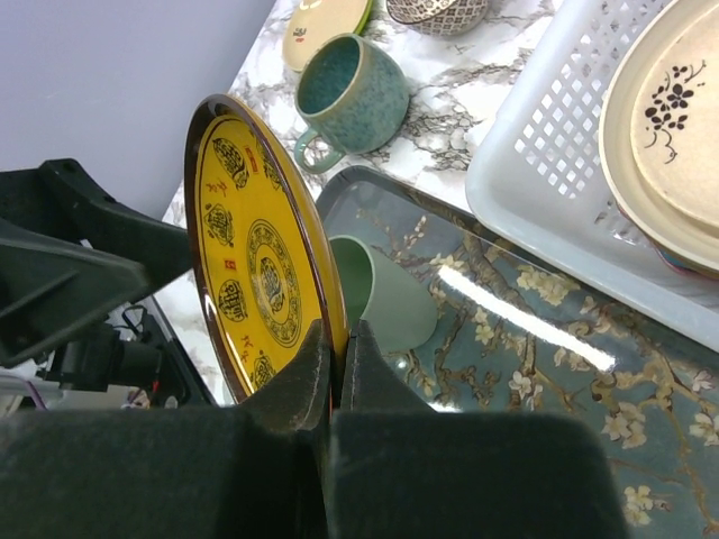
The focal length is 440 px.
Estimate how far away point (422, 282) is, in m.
0.390
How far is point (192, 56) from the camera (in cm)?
73.0
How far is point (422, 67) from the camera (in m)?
0.471
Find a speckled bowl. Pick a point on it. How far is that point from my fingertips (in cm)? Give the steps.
Where the fingertips would meet: pixel (344, 330), depth ≈ 14.9 cm
Speckled bowl: pixel (433, 17), depth ≈ 39.4 cm
Ahead = object depth - fingertip depth = 39.4 - 14.9 = 24.5 cm
Right of the fingertips ≈ 7.0 cm
Down from the fingertips ≈ -24.9 cm
Distance = √(ahead² + right² + down²) = √(24.5² + 7.0² + (-24.9)²) = 35.6 cm
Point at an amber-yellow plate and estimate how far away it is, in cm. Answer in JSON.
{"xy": [265, 272], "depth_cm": 19.5}
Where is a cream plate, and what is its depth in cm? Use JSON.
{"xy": [688, 240], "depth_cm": 22.6}
